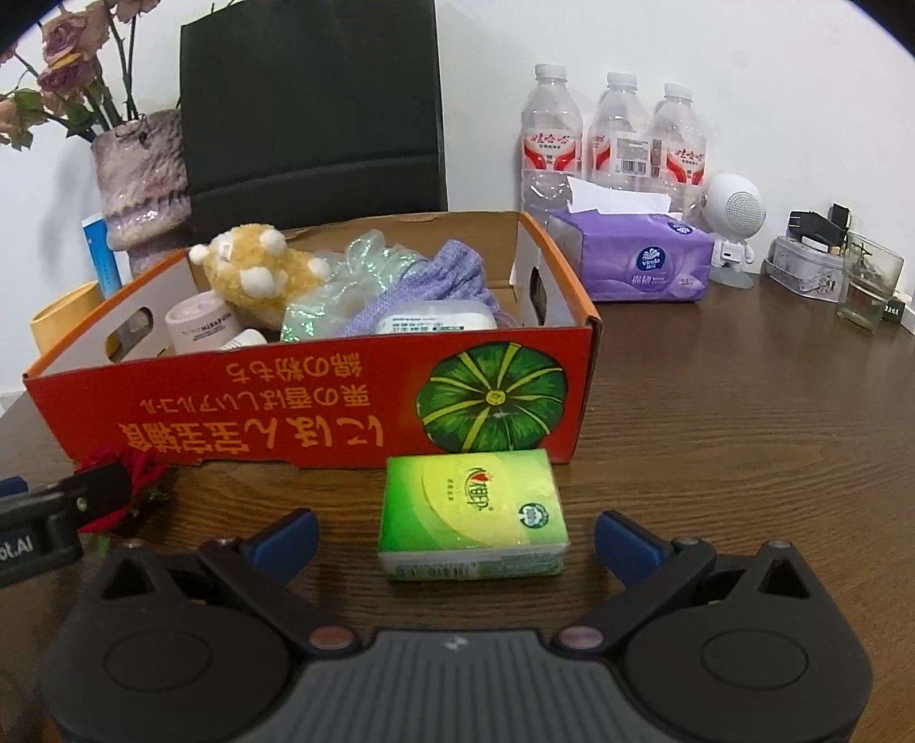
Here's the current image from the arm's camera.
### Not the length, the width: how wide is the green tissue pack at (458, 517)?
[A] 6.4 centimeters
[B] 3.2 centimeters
A

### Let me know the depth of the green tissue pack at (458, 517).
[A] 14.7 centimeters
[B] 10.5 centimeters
A

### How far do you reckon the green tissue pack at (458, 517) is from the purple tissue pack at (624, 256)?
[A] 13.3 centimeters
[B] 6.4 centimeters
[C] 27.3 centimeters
C

